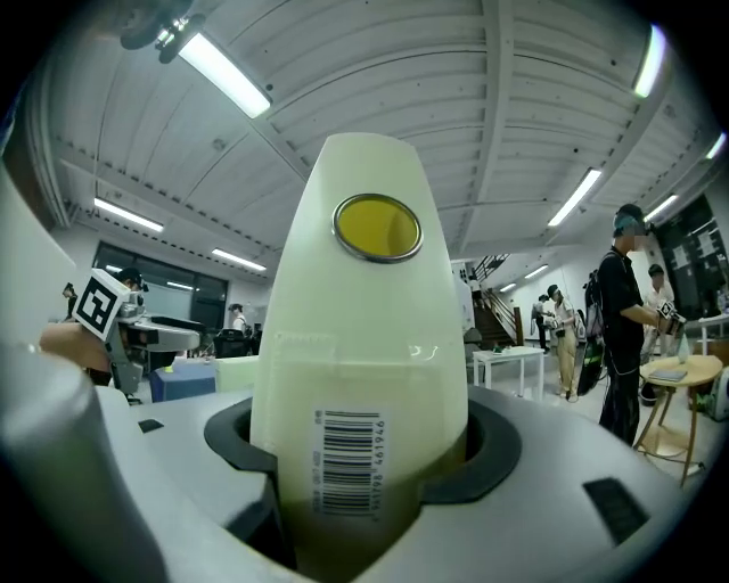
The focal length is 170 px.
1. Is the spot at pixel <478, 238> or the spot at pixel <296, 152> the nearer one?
spot at pixel <296, 152>
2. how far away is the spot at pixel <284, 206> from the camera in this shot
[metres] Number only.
2.21
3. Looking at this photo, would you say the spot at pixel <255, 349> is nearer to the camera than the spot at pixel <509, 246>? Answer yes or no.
yes
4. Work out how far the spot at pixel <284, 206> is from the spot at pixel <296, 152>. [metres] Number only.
0.94
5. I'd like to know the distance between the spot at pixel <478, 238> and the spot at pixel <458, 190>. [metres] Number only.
1.67
